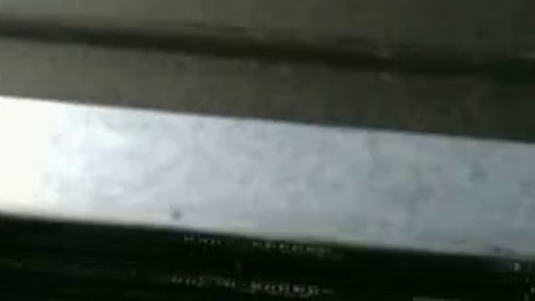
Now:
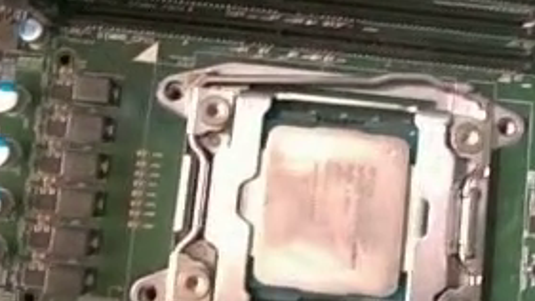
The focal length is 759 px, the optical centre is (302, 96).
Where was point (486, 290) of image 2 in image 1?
out of view
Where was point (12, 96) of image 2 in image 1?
out of view
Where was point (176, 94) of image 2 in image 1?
out of view
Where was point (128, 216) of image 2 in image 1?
out of view
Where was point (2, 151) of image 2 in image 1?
out of view
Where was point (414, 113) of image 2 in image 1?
out of view
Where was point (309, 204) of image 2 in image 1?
out of view
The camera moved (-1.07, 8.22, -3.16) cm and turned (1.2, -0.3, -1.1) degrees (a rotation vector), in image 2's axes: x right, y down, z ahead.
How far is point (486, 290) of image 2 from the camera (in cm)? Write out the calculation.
Same point in image 1: out of view, so can't triangulate
Depth: about 20.7 cm
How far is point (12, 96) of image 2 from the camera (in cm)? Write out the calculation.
Same point in image 1: out of view, so can't triangulate
Depth: about 20.2 cm
